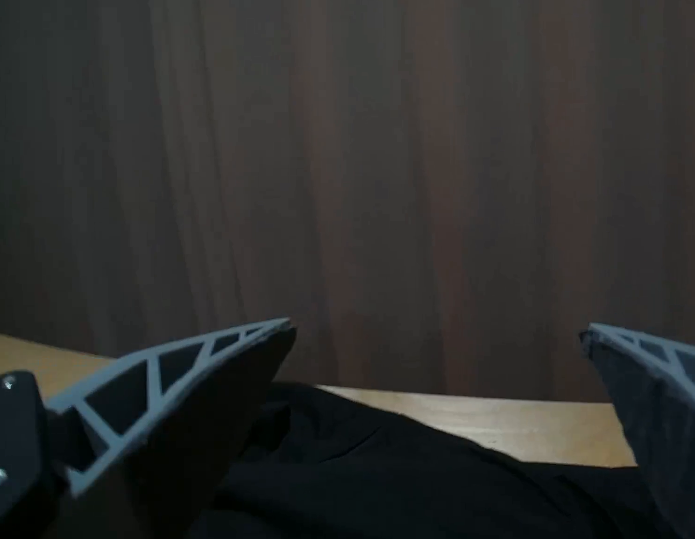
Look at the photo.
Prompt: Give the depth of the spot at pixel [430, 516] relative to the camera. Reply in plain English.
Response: Somewhere near 209 millimeters.

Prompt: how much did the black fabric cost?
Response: can't tell from the photo

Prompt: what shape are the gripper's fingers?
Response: they're wedge-shaped, tapering to a point at the tips.

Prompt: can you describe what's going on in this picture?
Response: two grey and black gripper fingers are held apart over a light wooden surface with a heap of black fabric on it. behind that, a dark brownish curtain with vertical folds fills most of the view. the scene is fairly dim.

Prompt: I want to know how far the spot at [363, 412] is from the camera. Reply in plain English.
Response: The camera is 333 millimeters from the spot at [363, 412].

